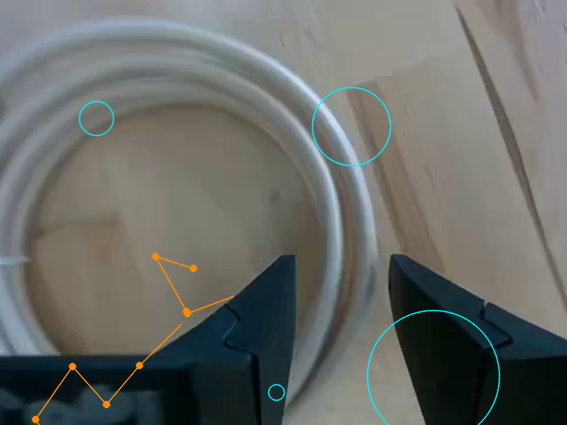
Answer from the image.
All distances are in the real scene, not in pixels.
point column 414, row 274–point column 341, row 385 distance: 0.06 m.
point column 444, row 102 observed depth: 0.12 m.
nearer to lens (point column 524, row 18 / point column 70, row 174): Point column 524, row 18.
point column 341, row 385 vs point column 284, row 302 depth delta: 0.05 m.
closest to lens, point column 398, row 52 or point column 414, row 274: Point column 414, row 274.
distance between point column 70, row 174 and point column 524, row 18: 0.17 m.
